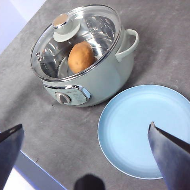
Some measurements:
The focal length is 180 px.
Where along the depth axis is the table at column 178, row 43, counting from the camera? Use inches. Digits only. 18.7
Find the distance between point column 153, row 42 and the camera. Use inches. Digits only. 20.0
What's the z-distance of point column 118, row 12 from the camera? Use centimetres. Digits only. 64.3
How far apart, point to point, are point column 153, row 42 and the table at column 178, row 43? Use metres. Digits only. 0.064
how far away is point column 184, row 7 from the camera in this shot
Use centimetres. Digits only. 53.2
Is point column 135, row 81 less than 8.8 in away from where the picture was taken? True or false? false
